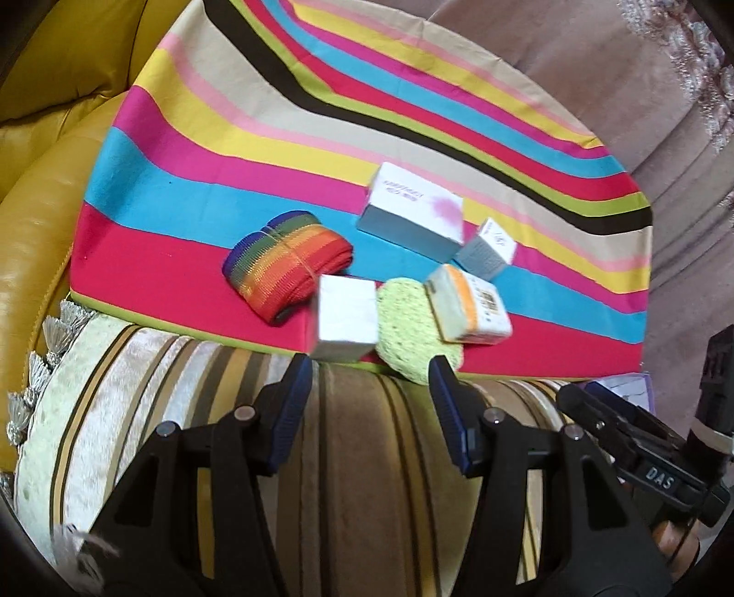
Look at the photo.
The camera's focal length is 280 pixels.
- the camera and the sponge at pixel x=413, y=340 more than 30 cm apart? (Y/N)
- N
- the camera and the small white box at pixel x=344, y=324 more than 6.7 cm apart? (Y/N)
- Y
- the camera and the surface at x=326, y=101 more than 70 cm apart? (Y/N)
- N
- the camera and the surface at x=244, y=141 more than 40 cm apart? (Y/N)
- N
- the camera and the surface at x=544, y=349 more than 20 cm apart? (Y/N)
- Y
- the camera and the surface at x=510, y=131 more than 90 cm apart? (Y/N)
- N
